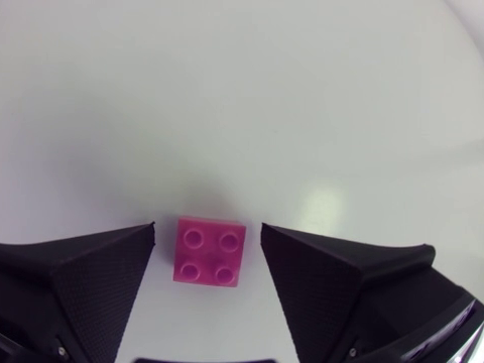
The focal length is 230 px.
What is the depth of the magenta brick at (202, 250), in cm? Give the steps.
True span ≈ 3.1 cm
Edges: (175, 248), (241, 255)
Apparent span = √((241 − 175)² + (255 − 248)²) = 66 px
Distance from the camera = focal length × true span / apparent span = 230 × 3.1 / 66 = 10.8 cm
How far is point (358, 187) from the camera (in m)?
0.126
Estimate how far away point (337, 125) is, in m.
0.130
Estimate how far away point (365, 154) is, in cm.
12.8
